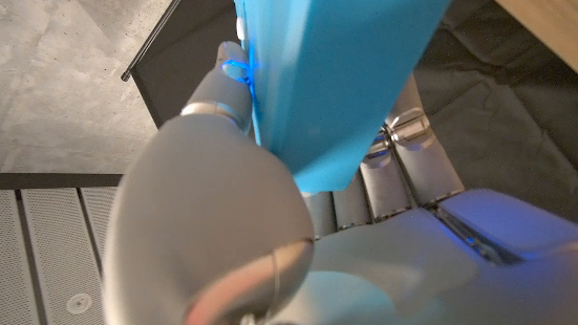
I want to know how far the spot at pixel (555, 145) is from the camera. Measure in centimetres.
Approximately 36.4 centimetres
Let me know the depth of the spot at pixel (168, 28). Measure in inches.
Approximately 32.7 inches
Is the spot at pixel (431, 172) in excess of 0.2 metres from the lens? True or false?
False
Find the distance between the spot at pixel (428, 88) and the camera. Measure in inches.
Approximately 17.9 inches
